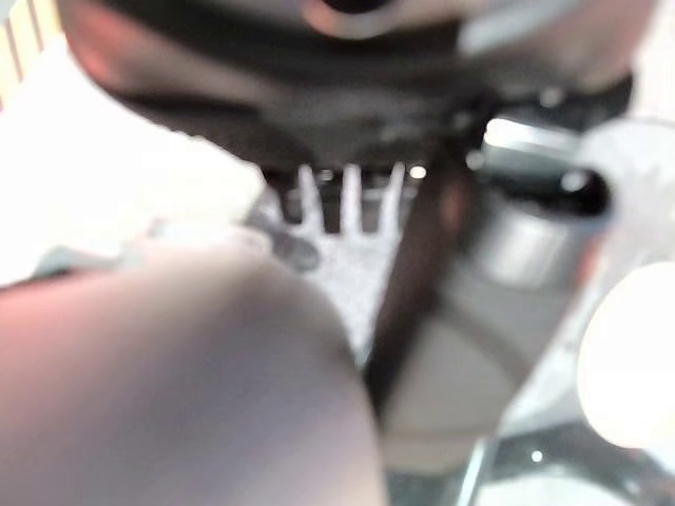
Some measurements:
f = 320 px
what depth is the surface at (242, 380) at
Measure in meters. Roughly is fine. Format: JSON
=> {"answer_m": 0.06}
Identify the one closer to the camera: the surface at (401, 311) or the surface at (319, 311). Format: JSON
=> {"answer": "surface at (401, 311)"}
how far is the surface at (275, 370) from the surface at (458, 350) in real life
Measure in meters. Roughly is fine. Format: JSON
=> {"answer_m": 0.04}
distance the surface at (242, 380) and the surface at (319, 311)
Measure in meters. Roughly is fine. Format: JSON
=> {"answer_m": 0.04}
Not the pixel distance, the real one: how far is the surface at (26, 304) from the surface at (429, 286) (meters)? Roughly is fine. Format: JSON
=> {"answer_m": 0.09}
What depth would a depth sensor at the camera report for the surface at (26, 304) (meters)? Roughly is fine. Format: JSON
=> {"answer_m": 0.07}
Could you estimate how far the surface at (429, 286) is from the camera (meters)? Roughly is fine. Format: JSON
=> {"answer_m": 0.06}
